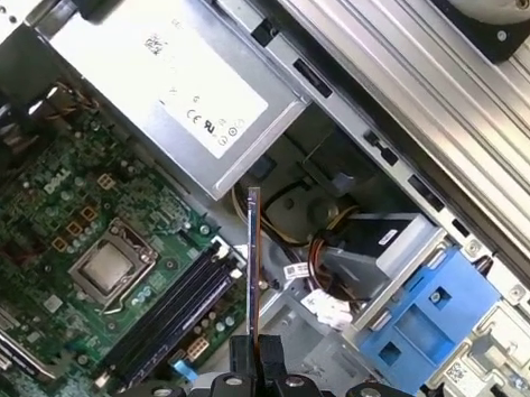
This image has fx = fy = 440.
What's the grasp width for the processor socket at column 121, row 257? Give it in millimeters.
About 67 millimeters, judging by the image.
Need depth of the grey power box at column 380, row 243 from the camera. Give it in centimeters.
Estimated at 27.6 centimeters.
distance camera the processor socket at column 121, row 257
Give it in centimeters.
Its depth is about 38.6 centimeters.
